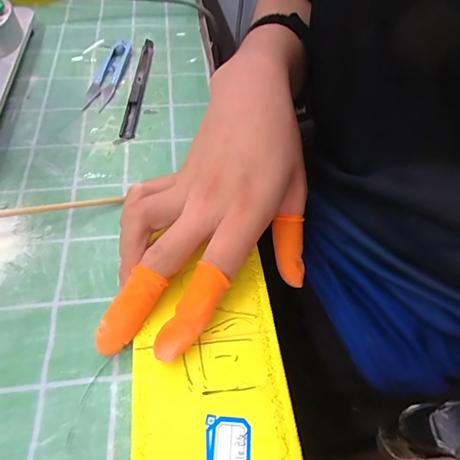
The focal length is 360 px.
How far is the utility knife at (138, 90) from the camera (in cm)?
34.7
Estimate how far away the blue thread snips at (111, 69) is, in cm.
35.3
